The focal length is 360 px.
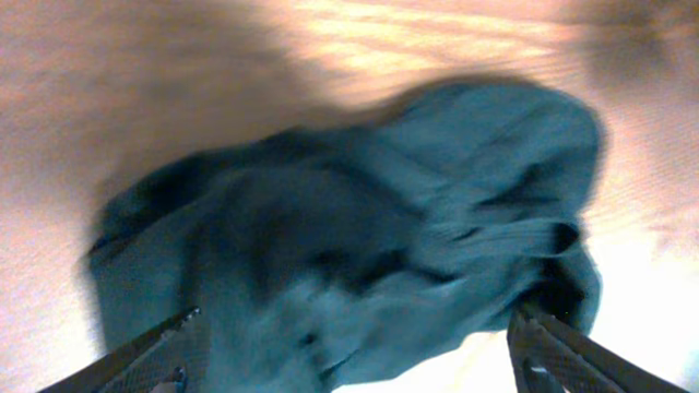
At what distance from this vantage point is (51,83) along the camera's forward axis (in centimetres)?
15.6

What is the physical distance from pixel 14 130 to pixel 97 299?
8.2 centimetres

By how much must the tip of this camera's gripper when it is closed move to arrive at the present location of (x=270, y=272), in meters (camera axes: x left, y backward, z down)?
(0.041, -0.087, 0.005)

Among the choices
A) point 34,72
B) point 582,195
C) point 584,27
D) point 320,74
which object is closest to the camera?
point 34,72

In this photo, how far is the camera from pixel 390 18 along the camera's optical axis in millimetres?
223

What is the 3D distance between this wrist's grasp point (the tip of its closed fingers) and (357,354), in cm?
12.5

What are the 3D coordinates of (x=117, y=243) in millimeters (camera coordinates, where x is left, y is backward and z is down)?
(108, -162, 22)

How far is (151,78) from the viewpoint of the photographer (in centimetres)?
17.1

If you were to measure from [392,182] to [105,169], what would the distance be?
0.476 ft

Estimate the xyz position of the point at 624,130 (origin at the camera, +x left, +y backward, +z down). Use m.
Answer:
(-0.242, -0.312, -0.059)

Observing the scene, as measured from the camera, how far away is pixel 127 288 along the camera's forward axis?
16.3cm

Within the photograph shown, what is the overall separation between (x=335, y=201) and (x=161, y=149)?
9.2 centimetres

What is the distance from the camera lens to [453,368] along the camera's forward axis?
0.773ft

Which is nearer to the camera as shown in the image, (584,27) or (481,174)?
(481,174)

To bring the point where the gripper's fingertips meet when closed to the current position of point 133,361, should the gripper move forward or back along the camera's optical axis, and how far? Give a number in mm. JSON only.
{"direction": "back", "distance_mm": 31}

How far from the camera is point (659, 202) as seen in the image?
33.0 centimetres

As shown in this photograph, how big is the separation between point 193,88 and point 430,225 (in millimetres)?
152

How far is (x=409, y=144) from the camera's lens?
21.0 centimetres

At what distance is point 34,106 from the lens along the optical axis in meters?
0.154

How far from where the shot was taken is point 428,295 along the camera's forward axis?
0.219 meters

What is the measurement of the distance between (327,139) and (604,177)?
0.824 ft

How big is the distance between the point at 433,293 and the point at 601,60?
0.254m

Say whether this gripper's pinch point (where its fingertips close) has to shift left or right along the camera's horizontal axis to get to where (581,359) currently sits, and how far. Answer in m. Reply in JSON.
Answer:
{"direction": "right", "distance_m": 0.044}

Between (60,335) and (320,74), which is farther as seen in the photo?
(320,74)

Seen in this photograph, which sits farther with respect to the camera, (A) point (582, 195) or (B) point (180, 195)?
(A) point (582, 195)

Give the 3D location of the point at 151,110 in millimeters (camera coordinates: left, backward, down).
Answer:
(98, -171, -42)

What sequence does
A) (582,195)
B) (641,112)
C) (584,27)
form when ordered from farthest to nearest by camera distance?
(641,112), (584,27), (582,195)
